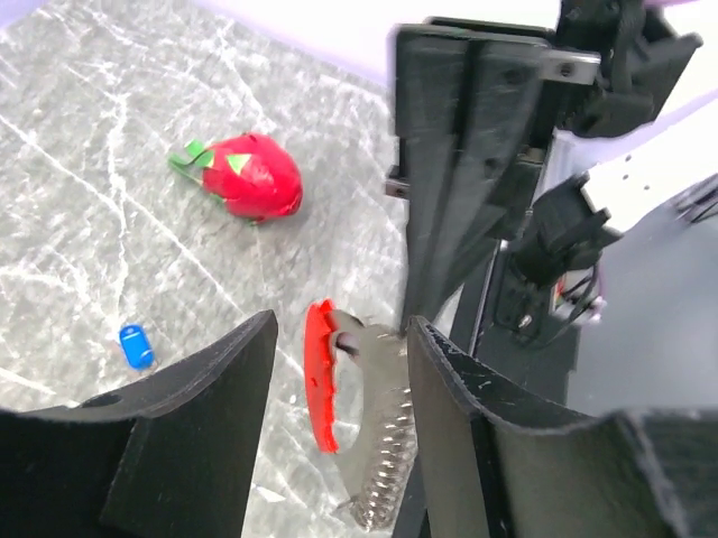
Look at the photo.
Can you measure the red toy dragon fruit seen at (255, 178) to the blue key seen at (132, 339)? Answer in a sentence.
distance from the red toy dragon fruit seen at (255, 178) to the blue key seen at (132, 339) is roughly 19.9 cm
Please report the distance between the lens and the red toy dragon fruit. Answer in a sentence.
From the viewpoint of this photo, the red toy dragon fruit is 45.4 cm away.
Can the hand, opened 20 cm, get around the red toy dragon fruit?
Yes
